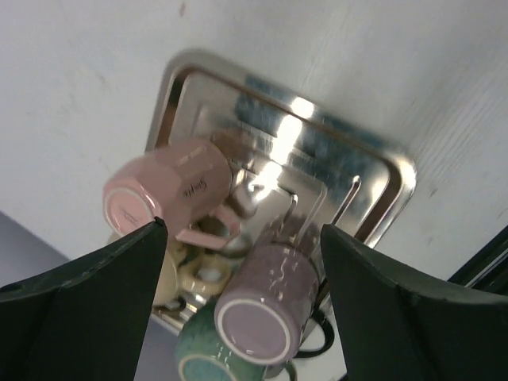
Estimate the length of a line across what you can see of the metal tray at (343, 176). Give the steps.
Real size ≈ 26.4 cm
Opposite edges: (157, 107), (388, 226)
Size in the image = √((388 − 157)² + (226 − 107)²) = 260 px
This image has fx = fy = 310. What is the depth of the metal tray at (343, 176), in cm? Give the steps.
Distance = focal length × real size ÷ size in the image = 310 × 26.4 ÷ 260 = 31.5 cm
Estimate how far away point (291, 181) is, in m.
0.312
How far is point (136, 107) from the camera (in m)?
0.346
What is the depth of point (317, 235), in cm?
32.2
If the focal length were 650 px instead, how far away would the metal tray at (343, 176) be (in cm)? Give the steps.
Distance = focal length × real size ÷ size in the image = 650 × 26.4 ÷ 260 = 66.0 cm
